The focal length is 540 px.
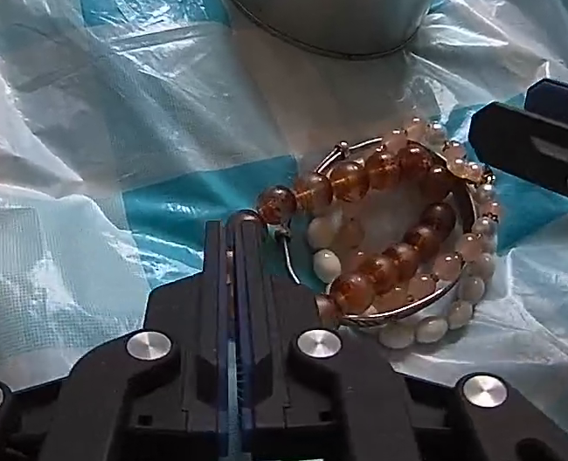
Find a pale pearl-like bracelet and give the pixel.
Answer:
[464,285]

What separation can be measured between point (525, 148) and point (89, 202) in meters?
0.126

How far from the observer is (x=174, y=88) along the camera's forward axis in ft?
0.535

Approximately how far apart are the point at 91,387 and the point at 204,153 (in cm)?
9.8

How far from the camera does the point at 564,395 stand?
0.474ft

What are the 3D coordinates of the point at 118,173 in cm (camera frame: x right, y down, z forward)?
(-4.9, -1.6, 15.6)

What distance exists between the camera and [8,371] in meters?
0.106

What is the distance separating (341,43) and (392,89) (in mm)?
26

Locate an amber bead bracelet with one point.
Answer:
(385, 224)

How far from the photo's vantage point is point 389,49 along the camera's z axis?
0.207 m

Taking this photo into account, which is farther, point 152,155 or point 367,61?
point 367,61

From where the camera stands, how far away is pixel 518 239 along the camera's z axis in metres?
0.176

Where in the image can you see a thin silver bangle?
(407, 303)

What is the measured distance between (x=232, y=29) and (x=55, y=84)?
67mm

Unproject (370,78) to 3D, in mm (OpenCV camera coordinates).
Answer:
(33, -57, 197)

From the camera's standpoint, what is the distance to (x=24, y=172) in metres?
0.142

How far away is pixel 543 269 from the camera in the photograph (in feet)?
0.550

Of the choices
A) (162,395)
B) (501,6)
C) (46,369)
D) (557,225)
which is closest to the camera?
(162,395)

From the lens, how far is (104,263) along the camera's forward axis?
13.5cm

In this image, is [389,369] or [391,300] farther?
[391,300]
